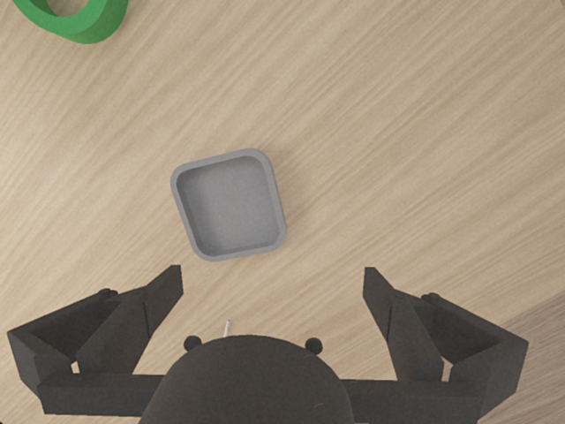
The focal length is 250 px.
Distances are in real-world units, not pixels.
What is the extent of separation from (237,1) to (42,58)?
8.40 inches

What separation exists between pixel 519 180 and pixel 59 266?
556mm

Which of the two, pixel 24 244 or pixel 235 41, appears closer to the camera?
pixel 235 41

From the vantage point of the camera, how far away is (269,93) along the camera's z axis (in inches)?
9.94

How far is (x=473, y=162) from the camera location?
256mm

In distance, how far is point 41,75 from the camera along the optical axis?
264 millimetres

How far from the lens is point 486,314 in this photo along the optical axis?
11.91 inches

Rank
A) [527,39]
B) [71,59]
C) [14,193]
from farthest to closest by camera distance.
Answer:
[14,193] → [71,59] → [527,39]

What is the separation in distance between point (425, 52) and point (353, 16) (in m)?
0.075

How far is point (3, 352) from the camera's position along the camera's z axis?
382mm

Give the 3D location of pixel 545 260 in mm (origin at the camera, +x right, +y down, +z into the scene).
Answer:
(294, 54, 279)

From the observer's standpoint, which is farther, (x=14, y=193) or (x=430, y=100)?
(x=14, y=193)

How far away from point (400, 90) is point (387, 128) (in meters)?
0.036

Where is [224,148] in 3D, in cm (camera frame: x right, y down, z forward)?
(-6.3, -6.9, 27.1)

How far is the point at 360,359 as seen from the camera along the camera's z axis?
33.5 cm

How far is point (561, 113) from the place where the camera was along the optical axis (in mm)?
238

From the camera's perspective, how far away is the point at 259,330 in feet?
1.098
